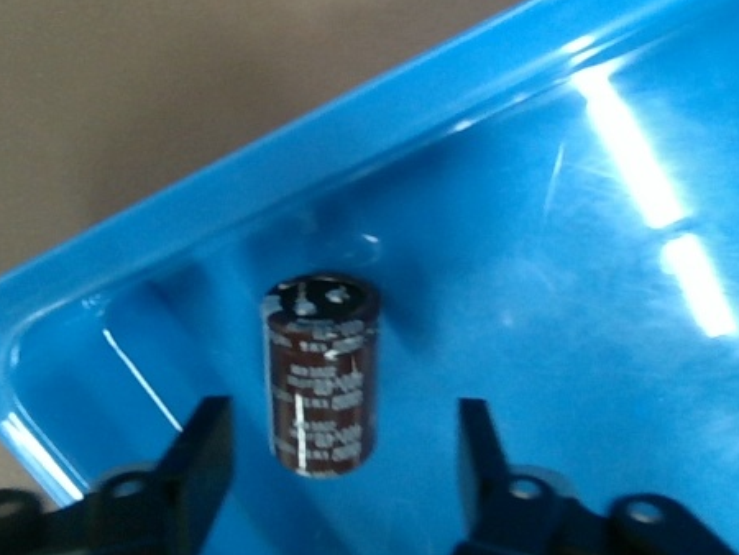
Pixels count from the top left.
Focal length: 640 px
### If the fingertips moved straight toward the electrolytic capacitor and could travel 2.2cm, would they reach it? Return JSON.
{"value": false}

### In this image, which way should the gripper move vertically to get closer to the tray at pixel (345, 125)? Answer up or down. Return JSON.
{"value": "up"}

